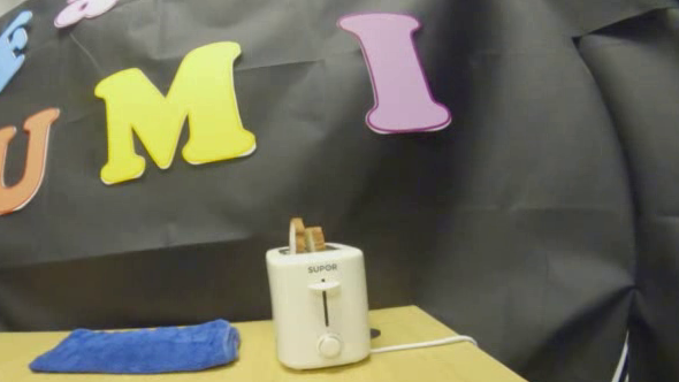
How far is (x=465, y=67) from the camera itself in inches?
26.46

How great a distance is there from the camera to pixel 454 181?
0.660m

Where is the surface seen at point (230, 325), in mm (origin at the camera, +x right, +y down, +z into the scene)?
(-185, 259, 569)

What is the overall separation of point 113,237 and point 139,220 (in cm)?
7.6

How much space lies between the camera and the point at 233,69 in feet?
2.344

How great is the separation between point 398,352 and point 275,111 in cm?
52.6

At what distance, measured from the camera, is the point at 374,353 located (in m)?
0.458

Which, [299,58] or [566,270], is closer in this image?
[566,270]

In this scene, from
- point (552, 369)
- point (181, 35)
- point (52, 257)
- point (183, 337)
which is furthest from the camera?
point (181, 35)

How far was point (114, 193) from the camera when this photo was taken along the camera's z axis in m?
0.672

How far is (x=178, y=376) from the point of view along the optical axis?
0.384 m

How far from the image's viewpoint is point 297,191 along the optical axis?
66.2cm

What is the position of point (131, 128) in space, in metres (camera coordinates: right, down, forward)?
(-0.432, -0.183, 0.705)

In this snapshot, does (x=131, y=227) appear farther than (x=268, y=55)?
No

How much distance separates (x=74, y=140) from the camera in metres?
0.705

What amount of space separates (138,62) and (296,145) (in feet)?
1.523

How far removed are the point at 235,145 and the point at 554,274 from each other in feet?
2.198

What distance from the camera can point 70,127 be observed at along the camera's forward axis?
0.714m

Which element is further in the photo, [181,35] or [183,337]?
[181,35]

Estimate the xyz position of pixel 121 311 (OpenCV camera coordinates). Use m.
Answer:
(-0.450, 0.266, 0.621)

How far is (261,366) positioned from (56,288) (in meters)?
0.573

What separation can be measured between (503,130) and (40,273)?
105.6cm

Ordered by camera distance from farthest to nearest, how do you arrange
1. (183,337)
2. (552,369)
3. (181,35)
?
1. (181,35)
2. (552,369)
3. (183,337)
